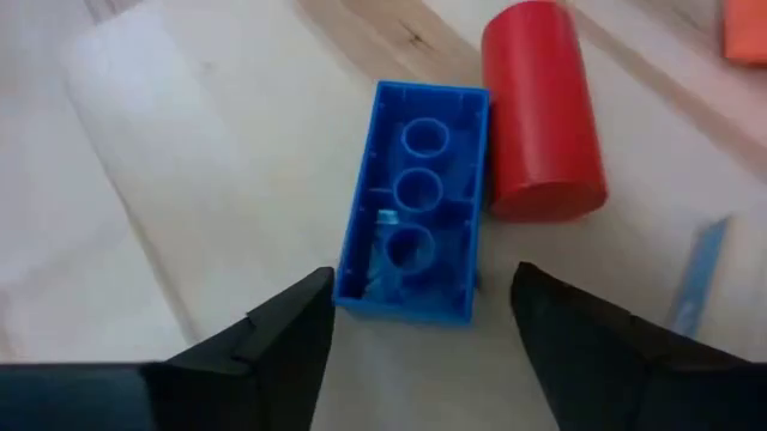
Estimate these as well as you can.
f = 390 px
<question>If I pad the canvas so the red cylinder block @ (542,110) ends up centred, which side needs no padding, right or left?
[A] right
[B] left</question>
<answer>B</answer>
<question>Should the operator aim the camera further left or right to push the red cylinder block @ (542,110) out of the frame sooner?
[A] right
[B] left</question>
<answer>B</answer>
